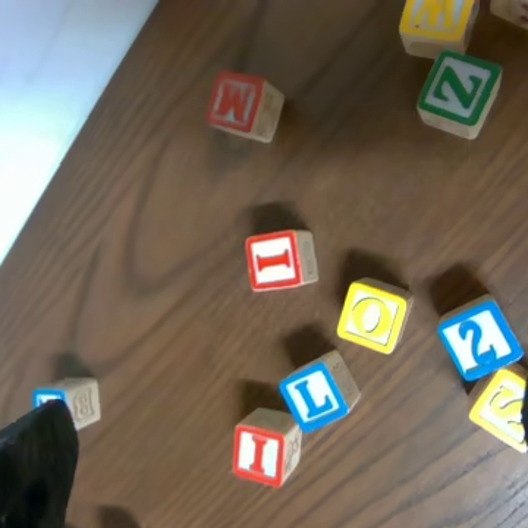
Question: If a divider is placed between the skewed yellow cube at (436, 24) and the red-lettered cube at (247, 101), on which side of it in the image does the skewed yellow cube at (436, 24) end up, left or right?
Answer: right

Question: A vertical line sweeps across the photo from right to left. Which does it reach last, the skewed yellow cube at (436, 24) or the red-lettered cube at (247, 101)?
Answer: the red-lettered cube

